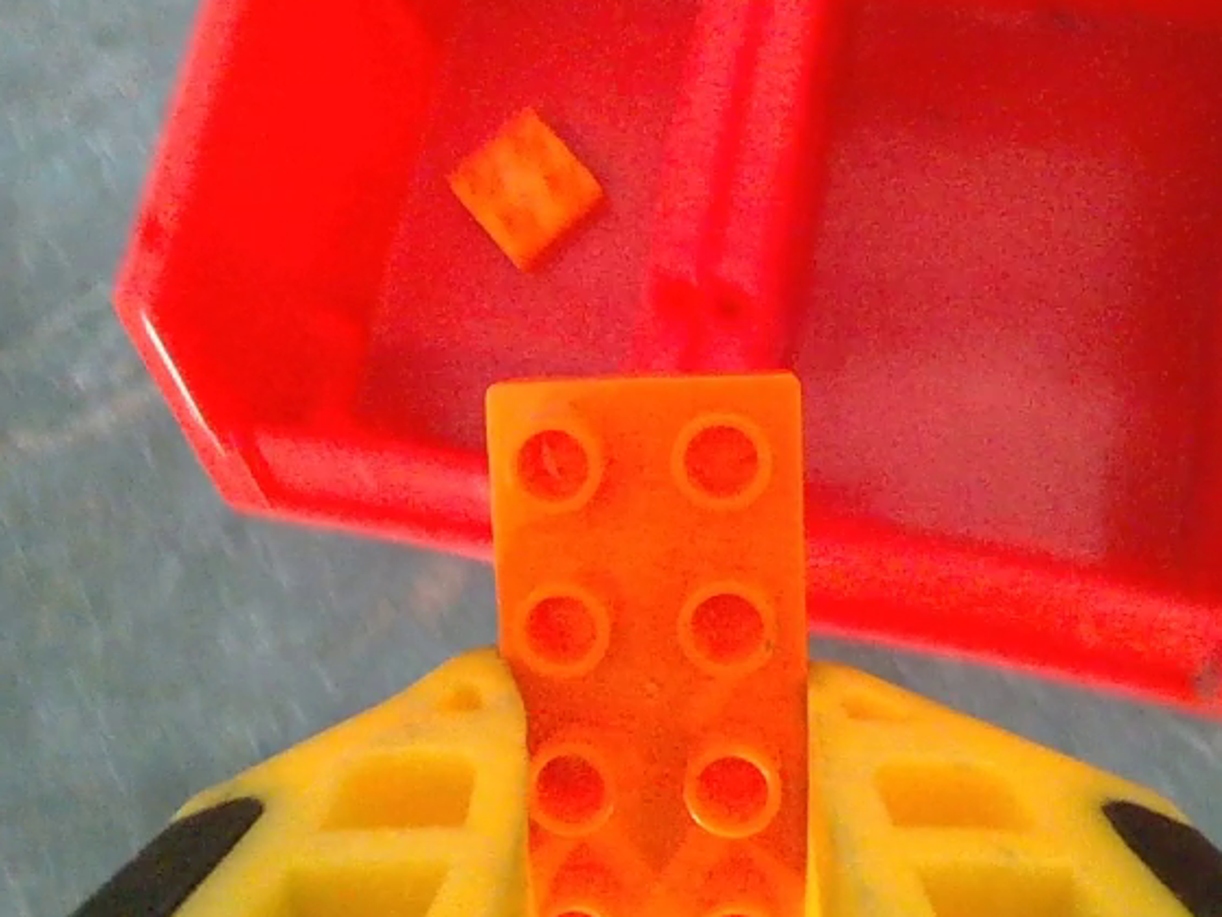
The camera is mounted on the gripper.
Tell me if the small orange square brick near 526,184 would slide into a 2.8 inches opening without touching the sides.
Yes.
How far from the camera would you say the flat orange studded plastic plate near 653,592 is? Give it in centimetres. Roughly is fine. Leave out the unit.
8
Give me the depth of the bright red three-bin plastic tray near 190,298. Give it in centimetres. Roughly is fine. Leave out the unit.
18
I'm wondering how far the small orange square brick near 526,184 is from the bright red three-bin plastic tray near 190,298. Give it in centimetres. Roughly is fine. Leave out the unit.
9
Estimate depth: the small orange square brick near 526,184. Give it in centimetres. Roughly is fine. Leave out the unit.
24
